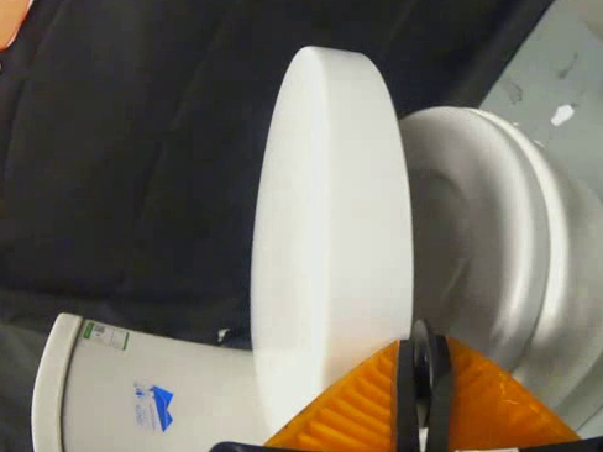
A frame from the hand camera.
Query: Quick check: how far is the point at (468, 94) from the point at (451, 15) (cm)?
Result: approximately 26.4 centimeters
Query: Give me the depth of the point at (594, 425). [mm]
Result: approximately 467 millimeters
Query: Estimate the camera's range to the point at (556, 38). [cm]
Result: approximately 71.5 centimeters
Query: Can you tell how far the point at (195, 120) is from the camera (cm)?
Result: approximately 94.0 centimeters
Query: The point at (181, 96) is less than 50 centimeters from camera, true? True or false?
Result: false
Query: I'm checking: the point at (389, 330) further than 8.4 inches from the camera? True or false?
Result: false
